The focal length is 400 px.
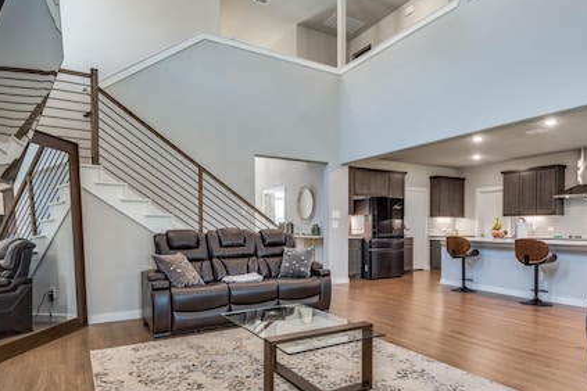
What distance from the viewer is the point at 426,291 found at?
623cm

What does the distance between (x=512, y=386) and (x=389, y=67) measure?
5.30m

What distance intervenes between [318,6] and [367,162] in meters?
3.37

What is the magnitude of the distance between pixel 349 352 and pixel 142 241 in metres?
3.00

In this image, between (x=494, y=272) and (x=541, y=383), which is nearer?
(x=541, y=383)

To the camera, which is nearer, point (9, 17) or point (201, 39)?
point (9, 17)

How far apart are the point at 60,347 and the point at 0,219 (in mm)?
1244

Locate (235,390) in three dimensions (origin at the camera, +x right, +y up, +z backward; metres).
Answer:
(-0.38, -1.32, -2.65)

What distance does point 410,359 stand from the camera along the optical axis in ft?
9.99

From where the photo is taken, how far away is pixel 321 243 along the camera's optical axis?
7710 mm

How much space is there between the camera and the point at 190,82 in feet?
22.1

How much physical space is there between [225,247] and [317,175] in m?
3.25

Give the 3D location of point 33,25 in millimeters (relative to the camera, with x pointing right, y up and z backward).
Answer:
(-1226, 803, -2214)

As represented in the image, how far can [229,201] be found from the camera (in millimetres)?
6948

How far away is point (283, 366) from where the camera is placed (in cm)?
292

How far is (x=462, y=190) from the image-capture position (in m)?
9.60

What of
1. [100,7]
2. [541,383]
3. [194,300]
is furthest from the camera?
[100,7]

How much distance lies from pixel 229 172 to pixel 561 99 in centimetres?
485

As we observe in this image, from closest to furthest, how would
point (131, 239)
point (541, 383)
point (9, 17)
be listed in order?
point (9, 17) < point (541, 383) < point (131, 239)

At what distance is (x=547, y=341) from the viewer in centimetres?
335

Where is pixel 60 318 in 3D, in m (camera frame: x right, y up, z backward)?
(-2.36, -1.28, -4.36)

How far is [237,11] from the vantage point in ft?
30.4
